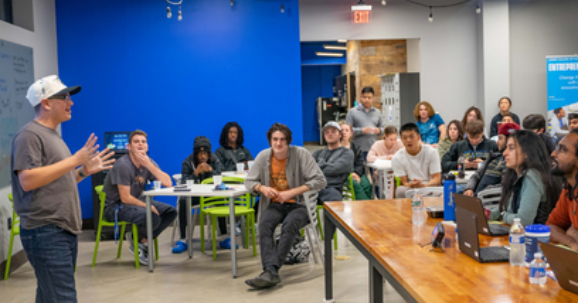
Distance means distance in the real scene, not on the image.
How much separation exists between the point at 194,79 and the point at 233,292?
4.01 m

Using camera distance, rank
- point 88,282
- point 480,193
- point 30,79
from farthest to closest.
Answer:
point 30,79
point 88,282
point 480,193

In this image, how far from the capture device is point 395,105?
35.2 feet

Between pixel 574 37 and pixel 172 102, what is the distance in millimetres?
6647

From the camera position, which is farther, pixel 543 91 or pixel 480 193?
pixel 543 91

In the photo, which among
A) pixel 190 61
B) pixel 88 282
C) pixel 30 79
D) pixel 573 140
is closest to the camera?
pixel 573 140

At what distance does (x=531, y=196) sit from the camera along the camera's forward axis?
3.16 m

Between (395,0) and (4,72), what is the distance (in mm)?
6316

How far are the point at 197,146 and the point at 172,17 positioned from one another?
2.31 meters

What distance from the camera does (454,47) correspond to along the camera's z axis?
1007cm

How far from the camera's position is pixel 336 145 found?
20.6 ft

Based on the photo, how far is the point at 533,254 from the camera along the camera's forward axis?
2.26m

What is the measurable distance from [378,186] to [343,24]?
346 cm

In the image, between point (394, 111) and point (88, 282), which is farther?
point (394, 111)

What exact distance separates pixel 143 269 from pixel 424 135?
4725mm

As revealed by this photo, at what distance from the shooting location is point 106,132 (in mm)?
7768

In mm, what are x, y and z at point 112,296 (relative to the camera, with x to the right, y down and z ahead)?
(-1371, 1129, 4717)

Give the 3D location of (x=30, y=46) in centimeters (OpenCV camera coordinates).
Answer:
(-282, -115, 669)

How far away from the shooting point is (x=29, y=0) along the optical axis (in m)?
6.81

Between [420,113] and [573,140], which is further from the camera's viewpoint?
[420,113]

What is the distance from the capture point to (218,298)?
458 centimetres

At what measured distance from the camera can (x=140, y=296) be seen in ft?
15.4

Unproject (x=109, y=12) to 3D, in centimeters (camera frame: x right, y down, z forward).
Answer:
(-230, -179, 787)
